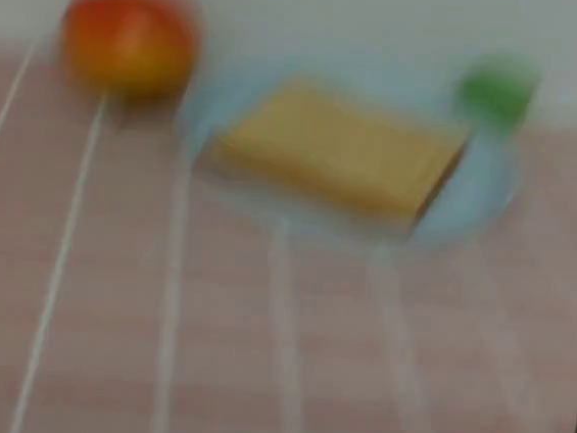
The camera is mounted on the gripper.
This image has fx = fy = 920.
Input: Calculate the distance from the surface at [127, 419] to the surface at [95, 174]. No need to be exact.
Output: approx. 15 centimeters
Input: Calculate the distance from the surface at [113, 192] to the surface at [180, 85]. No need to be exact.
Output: approx. 11 centimeters
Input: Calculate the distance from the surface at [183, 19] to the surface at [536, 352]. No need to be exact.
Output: approx. 26 centimeters
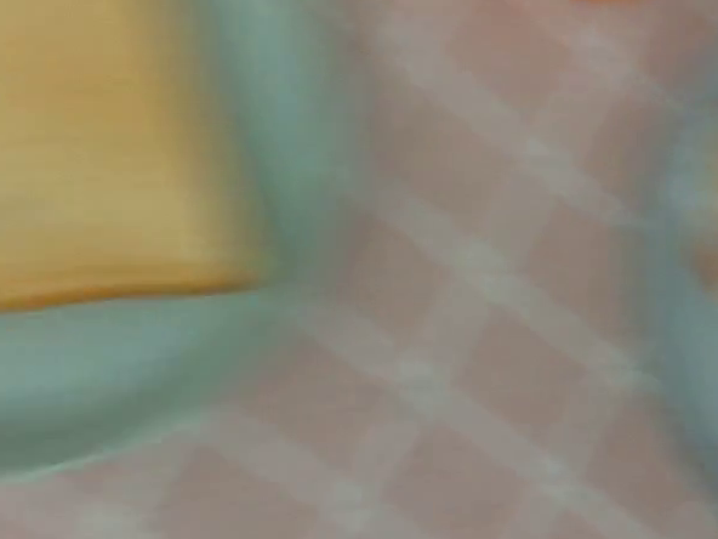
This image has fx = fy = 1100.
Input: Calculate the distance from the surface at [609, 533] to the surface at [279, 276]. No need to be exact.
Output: approx. 13 centimeters
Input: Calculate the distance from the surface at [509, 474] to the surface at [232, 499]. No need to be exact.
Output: approx. 8 centimeters
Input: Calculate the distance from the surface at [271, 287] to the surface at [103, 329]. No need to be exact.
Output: approx. 4 centimeters
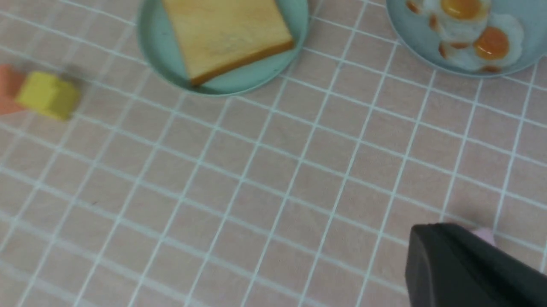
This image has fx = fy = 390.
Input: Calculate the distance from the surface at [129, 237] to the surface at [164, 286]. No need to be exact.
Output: approx. 6 centimeters
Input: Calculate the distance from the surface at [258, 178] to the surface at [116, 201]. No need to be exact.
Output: approx. 14 centimeters
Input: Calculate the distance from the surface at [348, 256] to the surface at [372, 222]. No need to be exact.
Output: approx. 4 centimeters
